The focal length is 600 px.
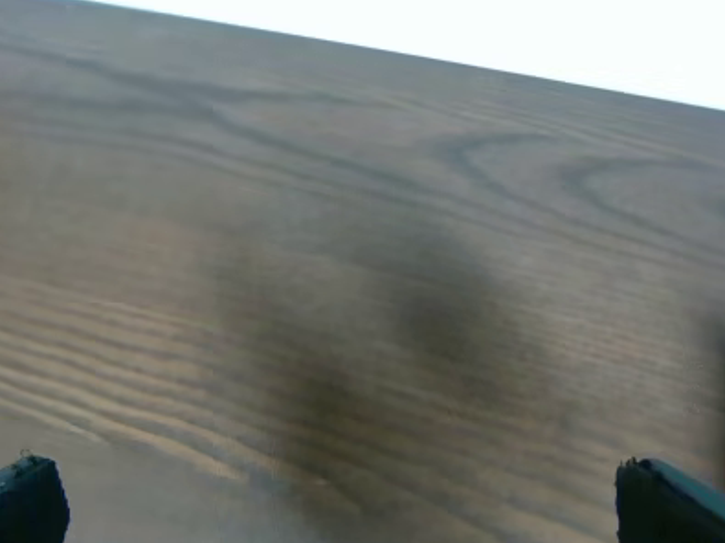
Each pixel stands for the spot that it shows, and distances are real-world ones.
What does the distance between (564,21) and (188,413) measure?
365 mm

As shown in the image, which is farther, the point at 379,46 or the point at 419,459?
the point at 379,46

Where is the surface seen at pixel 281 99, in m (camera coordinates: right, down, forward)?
(-0.061, -0.129, 0.450)

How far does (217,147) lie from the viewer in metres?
0.419

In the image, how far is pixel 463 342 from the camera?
0.347m

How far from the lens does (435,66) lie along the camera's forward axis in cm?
47.9

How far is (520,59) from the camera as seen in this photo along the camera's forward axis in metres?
0.468

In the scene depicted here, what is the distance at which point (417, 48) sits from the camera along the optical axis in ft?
1.573

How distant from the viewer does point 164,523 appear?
28.2 centimetres

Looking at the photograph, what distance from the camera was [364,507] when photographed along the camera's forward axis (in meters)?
0.293

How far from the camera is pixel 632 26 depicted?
42.2cm

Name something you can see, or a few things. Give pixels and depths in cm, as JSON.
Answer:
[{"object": "brown wood bench", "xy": [296, 281], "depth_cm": 36.3}]

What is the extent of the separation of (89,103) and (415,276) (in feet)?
0.913

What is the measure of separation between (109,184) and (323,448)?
23.1 cm

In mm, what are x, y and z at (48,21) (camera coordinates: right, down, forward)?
(-264, -210, 489)

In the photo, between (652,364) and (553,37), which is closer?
(652,364)

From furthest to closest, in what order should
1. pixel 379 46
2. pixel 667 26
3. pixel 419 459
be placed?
pixel 379 46 → pixel 667 26 → pixel 419 459

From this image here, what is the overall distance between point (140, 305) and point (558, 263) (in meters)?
0.258
